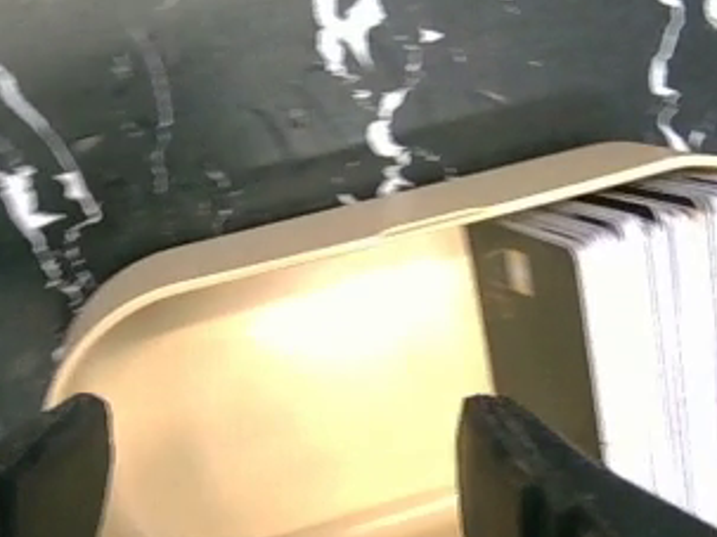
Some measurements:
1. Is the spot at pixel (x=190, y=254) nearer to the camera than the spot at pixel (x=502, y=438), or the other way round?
the spot at pixel (x=502, y=438)
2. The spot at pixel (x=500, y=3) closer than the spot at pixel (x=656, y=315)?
no
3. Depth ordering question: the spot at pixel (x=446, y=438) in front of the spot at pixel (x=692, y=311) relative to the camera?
no
